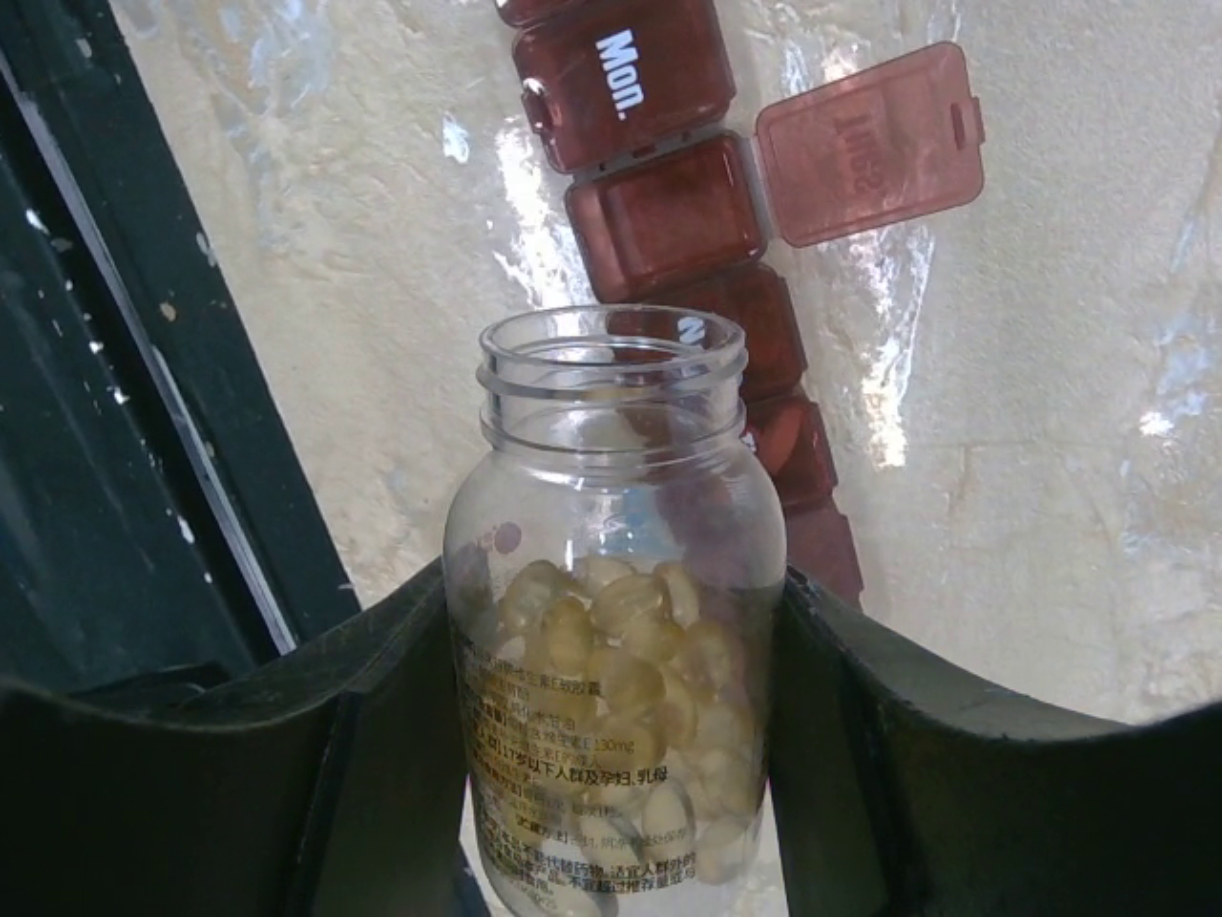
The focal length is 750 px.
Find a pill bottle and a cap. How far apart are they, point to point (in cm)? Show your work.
Pill bottle: pixel (617, 526), depth ≈ 9.8 cm
Cap: pixel (621, 75), depth ≈ 14.4 cm
Offset in the image plane ≈ 8.3 cm
Depth offset = 14.4 - 9.8 = 4.6 cm
Distance = √(offset in the image plane² + depth offset²) = √(8.3² + 4.6²) = 9.5 cm
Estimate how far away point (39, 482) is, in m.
0.22
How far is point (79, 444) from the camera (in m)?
0.21
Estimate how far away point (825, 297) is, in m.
0.18
